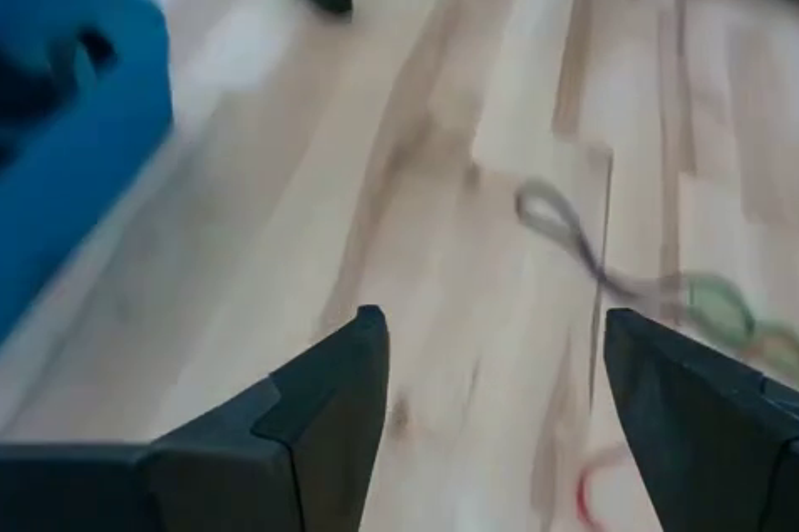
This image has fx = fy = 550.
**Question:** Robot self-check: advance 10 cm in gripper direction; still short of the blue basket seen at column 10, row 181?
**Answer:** no

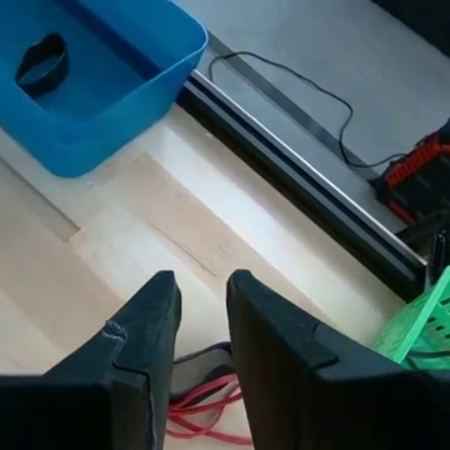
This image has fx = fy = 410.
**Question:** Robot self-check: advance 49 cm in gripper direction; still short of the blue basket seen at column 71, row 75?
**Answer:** no

